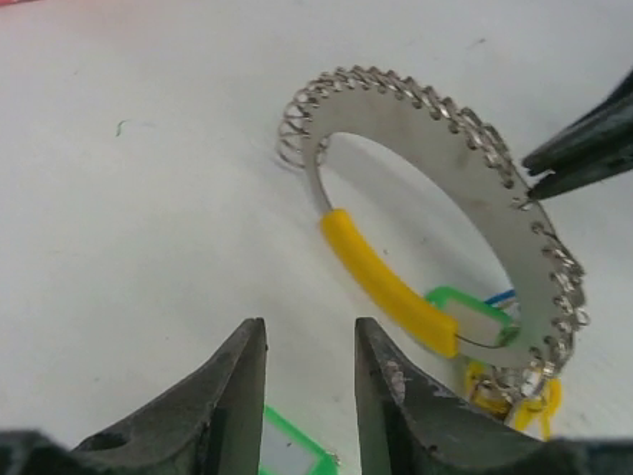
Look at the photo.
**Pick the nearer of pixel 605,416 and pixel 474,6.
A) pixel 605,416
B) pixel 474,6**
A

**In this picture, how far from the camera is pixel 286,185?
A) 0.461 metres
B) 0.261 metres**
B

**dist pixel 474,6 to pixel 286,185?
A) 0.318 metres
B) 0.181 metres**
B

**Do you think pixel 468,445 or pixel 198,261 is closer to the camera?
A) pixel 198,261
B) pixel 468,445**
B

**please estimate depth for pixel 287,399
A) 0.306 metres
B) 0.212 metres**
B

**distance from camera to pixel 419,310?
A) 0.339 metres
B) 0.217 metres**
B

